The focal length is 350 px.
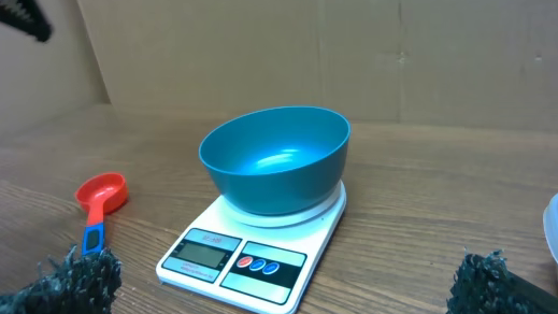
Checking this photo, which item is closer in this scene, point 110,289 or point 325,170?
point 110,289

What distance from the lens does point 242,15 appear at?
68.1 cm

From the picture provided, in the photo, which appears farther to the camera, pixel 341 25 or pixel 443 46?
pixel 341 25

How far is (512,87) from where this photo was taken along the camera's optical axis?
0.514m

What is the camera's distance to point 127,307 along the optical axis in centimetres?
34.0

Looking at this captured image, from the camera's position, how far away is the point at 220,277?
33.3cm

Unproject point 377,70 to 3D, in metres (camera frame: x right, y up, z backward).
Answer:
(0.174, 0.152, -0.602)

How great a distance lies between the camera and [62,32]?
92.6 centimetres

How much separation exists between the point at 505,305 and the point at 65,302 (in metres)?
0.096

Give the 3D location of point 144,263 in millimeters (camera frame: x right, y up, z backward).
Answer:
(-147, -117, -390)

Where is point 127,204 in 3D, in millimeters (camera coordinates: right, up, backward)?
(-215, -68, -505)

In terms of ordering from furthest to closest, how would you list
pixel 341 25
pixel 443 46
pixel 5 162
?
1. pixel 5 162
2. pixel 341 25
3. pixel 443 46

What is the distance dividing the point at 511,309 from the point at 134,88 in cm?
99.0

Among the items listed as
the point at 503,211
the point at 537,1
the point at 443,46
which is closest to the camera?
the point at 503,211

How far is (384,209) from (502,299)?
340 millimetres

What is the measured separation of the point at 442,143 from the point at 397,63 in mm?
155

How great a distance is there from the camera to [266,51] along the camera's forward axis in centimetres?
69.0

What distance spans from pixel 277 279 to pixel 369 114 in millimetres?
414

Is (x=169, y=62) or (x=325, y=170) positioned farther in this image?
(x=169, y=62)

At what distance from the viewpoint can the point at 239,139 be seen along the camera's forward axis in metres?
0.449

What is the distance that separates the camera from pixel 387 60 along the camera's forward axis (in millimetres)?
586

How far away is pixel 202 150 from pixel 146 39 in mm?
575

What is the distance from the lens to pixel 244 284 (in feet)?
1.055
